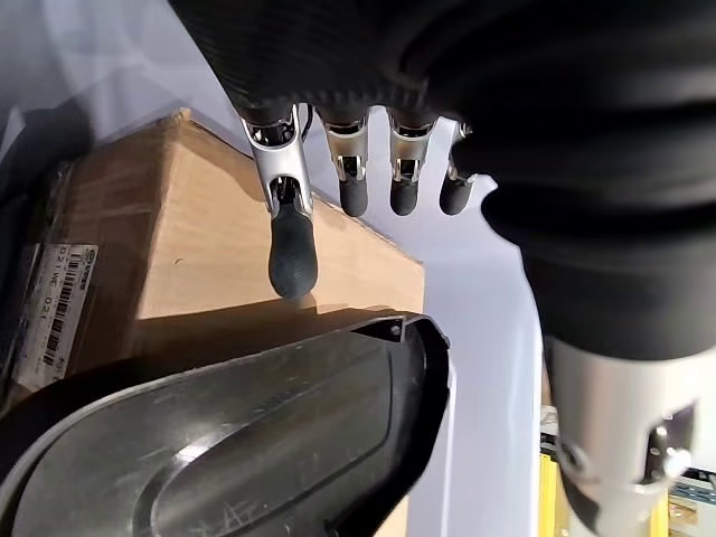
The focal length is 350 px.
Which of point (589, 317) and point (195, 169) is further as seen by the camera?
point (195, 169)

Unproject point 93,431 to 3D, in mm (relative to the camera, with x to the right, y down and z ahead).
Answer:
(-90, 47, 115)

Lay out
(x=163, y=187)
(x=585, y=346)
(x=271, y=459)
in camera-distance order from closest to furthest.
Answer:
(x=585, y=346) → (x=163, y=187) → (x=271, y=459)

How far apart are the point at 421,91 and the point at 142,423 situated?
5.59 inches

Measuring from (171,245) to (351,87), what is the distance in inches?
4.44

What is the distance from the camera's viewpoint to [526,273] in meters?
0.07

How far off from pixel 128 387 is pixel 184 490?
0.216ft

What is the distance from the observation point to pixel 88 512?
0.12 meters

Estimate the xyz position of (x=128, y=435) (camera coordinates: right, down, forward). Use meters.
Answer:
(-0.085, 0.053, 0.125)

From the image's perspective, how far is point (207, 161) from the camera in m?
0.16

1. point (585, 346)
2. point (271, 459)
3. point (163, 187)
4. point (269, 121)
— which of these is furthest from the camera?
point (271, 459)

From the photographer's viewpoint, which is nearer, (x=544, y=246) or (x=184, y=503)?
(x=544, y=246)

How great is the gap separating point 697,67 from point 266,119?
0.09 m

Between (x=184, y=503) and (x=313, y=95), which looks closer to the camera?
(x=313, y=95)

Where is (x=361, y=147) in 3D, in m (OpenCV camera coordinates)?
(-0.002, -0.059, 0.145)

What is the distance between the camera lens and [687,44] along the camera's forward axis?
0.04 meters

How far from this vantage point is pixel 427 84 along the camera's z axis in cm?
6.3

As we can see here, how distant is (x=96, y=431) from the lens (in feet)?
0.38

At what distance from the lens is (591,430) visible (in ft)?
0.27

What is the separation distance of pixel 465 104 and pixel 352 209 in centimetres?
11.2

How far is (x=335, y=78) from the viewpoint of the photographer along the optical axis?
0.234 ft

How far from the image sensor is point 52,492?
0.360ft

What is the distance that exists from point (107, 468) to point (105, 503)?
15 mm
